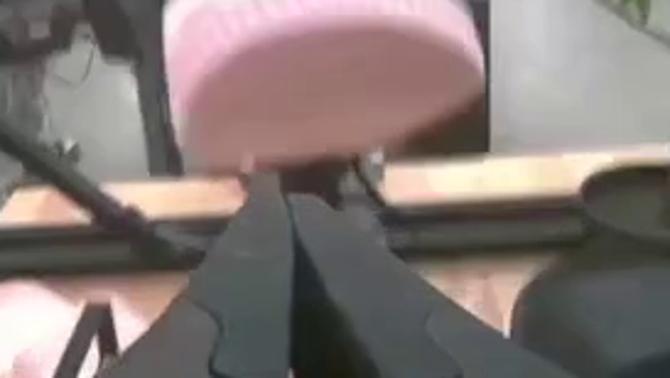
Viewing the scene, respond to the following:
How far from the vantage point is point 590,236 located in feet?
1.99

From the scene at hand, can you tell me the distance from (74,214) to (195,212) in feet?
0.43

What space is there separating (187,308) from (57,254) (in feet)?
2.30

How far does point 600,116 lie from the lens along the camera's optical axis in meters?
3.08

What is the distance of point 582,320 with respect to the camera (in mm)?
318

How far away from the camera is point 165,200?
2.729 feet

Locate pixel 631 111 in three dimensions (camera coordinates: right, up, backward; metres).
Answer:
(1.057, 0.291, -3.083)

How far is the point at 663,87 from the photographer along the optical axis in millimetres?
3278

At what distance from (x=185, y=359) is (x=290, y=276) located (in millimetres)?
25

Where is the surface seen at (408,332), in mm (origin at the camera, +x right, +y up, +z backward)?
(6, -13, -75)

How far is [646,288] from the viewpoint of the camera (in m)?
0.33

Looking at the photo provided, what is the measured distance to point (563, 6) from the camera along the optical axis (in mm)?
4356

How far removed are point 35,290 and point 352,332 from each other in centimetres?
62.3

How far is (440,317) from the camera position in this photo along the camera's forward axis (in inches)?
3.10

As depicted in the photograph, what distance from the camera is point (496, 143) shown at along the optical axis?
2.92 meters

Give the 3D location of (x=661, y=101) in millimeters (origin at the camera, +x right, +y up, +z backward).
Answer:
(1188, 333, -3160)

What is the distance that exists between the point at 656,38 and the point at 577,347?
382.8 centimetres
